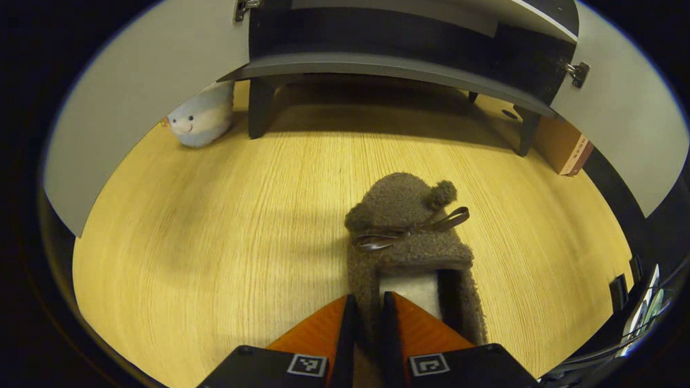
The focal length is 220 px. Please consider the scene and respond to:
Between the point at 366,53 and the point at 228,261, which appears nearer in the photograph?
the point at 228,261

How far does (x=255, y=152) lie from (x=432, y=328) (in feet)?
0.960

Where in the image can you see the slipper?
(410, 240)

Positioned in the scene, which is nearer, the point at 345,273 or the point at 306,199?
the point at 345,273

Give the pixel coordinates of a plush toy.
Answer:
[201,119]

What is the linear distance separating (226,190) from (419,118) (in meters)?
0.333

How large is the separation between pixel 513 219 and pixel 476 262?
9.8 cm

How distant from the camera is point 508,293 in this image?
0.156m

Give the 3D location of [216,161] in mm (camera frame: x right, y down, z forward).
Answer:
(-184, -53, 270)

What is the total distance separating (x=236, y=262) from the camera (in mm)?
179

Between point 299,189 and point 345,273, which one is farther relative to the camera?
point 299,189

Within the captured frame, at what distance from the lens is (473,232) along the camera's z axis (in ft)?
0.677

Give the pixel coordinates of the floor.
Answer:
[218,246]

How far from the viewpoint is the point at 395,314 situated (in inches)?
4.13

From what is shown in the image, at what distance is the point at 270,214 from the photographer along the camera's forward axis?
0.215 metres

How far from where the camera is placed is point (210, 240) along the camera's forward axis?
0.192m

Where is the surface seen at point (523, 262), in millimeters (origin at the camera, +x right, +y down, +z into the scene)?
(203, 89, 178)

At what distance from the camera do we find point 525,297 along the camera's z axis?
0.149 meters

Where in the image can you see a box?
[564, 147]

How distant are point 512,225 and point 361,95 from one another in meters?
0.379

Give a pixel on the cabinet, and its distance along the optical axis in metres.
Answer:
(403, 68), 0.208 metres

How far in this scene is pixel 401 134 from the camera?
1.039 ft
